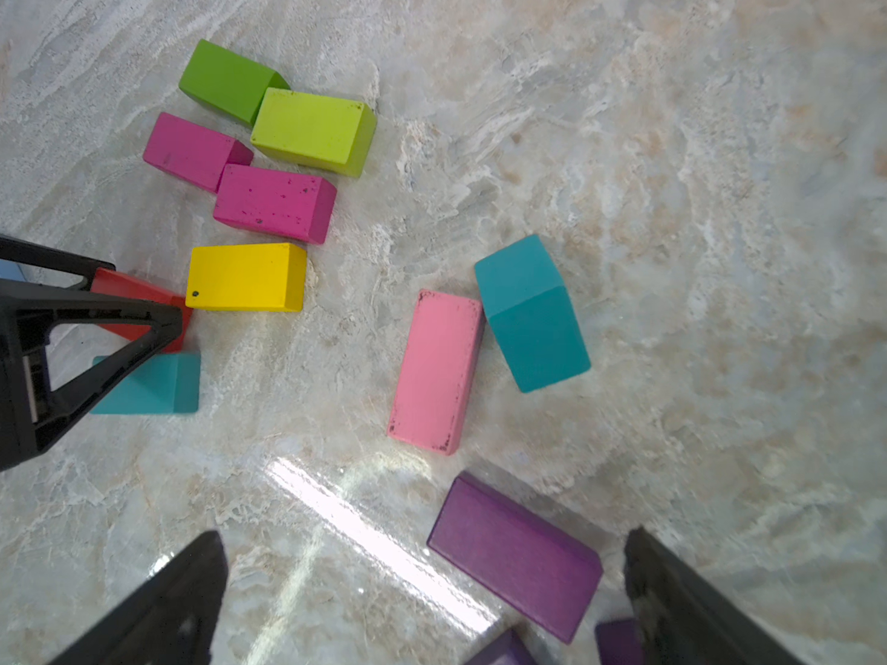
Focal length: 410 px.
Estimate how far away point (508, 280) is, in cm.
16.2
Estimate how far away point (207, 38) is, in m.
0.251
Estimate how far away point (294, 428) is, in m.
0.200
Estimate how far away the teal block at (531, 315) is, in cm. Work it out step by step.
Actual size ≈ 5.7 cm
Opposite edges: (505, 248), (556, 381)
Size in the image = √((556 − 505)² + (381 − 248)²) = 142 px
Distance = focal length × actual size / size in the image = 410 × 5.7 / 142 = 16.5 cm
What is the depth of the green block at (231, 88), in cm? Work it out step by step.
Actual size ≈ 3.0 cm
Opposite edges: (221, 111), (245, 58)
Size in the image = √((245 − 221)² + (111 − 58)²) = 58 px
Distance = focal length × actual size / size in the image = 410 × 3.0 / 58 = 21.2 cm
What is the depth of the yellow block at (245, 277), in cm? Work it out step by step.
Actual size ≈ 3.1 cm
Opposite edges: (245, 310), (246, 245)
Size in the image = √((246 − 245)² + (310 − 245)²) = 65 px
Distance = focal length × actual size / size in the image = 410 × 3.1 / 65 = 19.6 cm
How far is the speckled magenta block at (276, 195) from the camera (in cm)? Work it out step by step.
Actual size ≈ 3.0 cm
Opposite edges: (269, 233), (281, 171)
Size in the image = √((281 − 269)² + (233 − 171)²) = 63 px
Distance = focal length × actual size / size in the image = 410 × 3.0 / 63 = 19.5 cm
